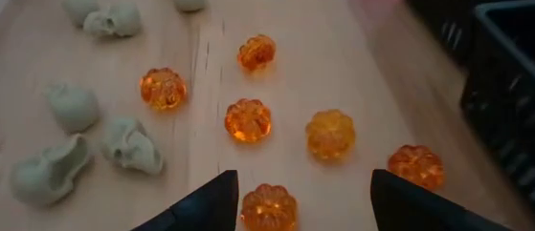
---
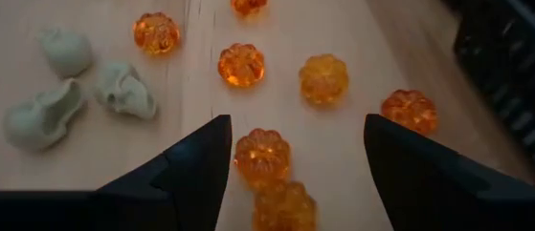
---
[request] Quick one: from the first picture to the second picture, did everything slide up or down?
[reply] up
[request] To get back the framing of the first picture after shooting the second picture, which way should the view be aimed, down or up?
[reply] up
